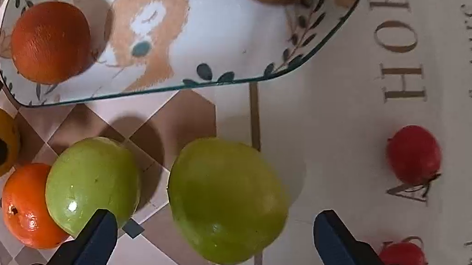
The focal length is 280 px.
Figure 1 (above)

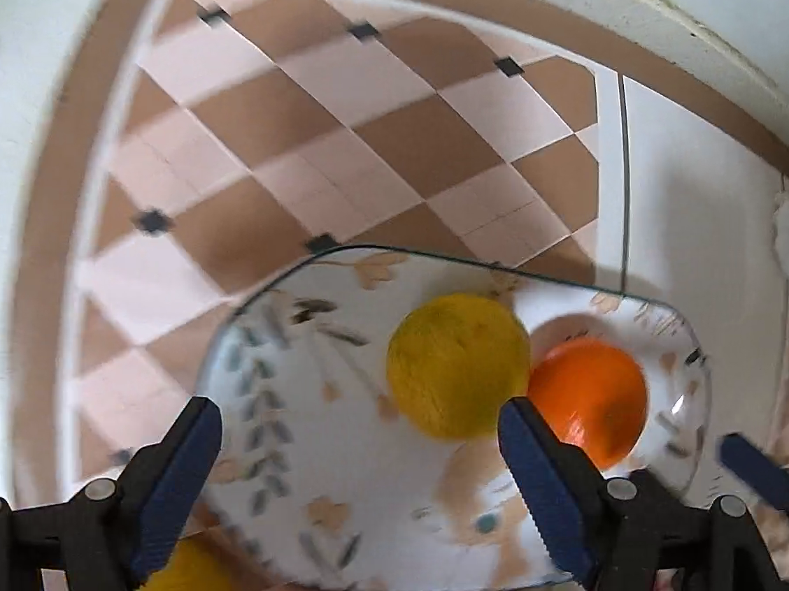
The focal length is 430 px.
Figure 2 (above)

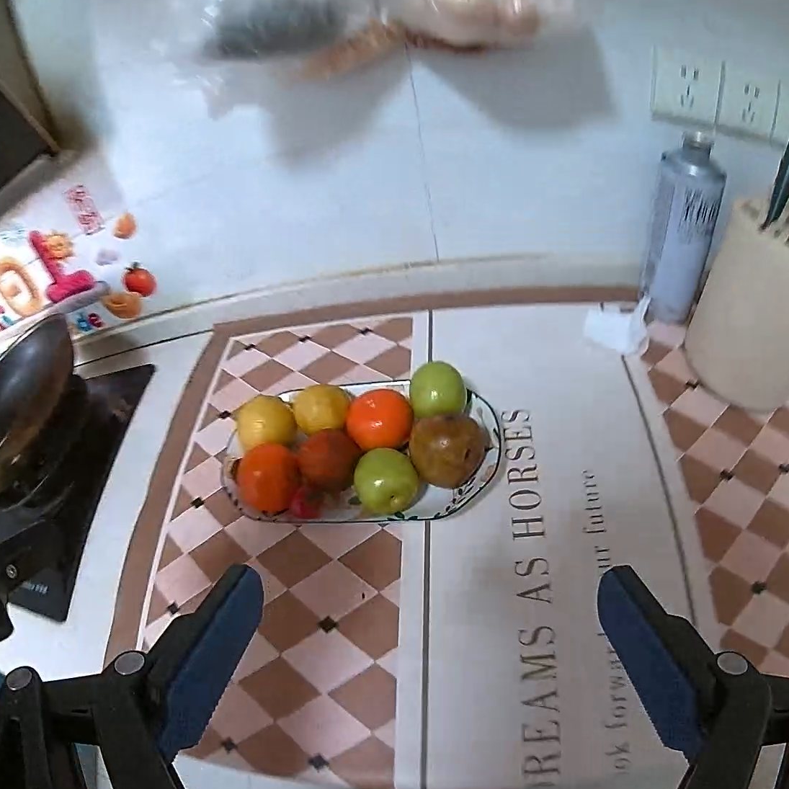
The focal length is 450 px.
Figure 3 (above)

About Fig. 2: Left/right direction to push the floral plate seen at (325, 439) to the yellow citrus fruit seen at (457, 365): right.
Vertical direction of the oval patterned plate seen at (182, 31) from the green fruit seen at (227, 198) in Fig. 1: up
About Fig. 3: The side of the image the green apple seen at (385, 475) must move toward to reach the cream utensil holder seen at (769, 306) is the right.
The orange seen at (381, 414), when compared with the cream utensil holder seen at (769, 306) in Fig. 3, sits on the left.
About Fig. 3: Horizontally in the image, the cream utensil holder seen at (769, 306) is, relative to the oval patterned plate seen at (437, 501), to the right.
